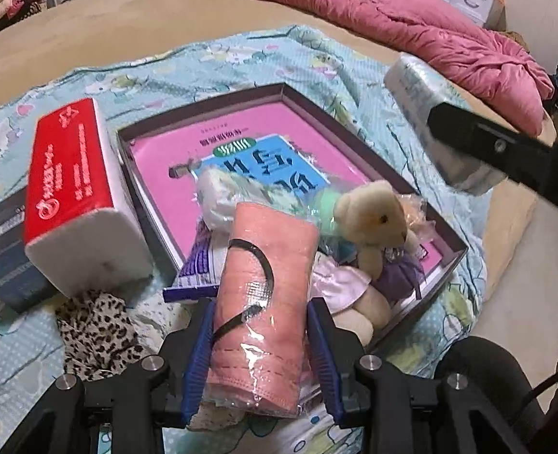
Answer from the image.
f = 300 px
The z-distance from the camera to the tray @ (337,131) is 12.9 inches.
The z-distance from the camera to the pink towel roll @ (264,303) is 4.2 inches.
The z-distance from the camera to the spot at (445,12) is 24.3 inches.
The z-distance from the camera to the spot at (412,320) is 8.7 inches.
